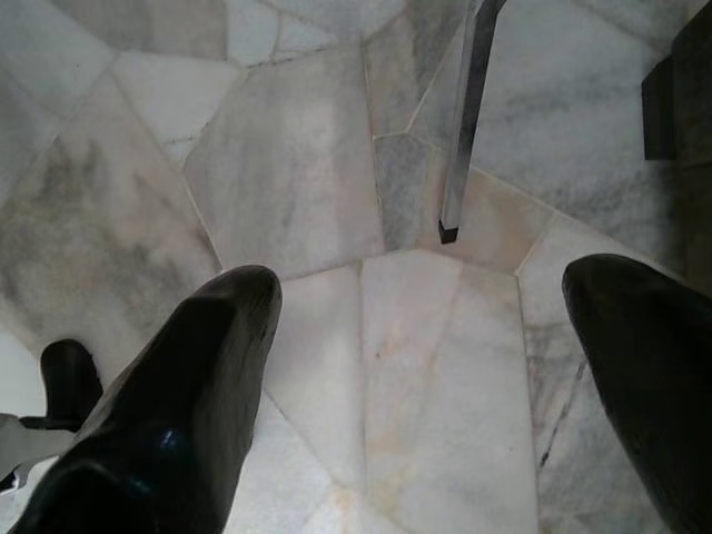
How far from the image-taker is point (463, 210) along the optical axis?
2.144 feet

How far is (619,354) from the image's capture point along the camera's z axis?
7.9cm

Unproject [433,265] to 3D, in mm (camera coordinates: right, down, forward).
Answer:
(109, 6, 652)

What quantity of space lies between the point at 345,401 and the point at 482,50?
0.483 metres

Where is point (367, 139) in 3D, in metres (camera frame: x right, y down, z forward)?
(0.014, -0.173, 0.643)

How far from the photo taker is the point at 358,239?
64.6 cm

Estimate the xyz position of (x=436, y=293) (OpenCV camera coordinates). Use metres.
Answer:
(0.114, 0.047, 0.653)

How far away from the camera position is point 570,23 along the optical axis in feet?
2.145

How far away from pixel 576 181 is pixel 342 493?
57.3 centimetres

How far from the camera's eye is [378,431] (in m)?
0.655

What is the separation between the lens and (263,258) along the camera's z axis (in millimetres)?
642

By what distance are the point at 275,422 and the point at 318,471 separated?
9.6 cm

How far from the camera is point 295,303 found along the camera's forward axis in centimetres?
64.5

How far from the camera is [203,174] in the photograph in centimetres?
63.6

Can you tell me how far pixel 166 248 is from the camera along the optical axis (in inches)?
25.08

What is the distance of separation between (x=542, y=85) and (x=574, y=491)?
610 mm

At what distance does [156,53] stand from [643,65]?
706 mm

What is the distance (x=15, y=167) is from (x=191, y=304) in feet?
2.366
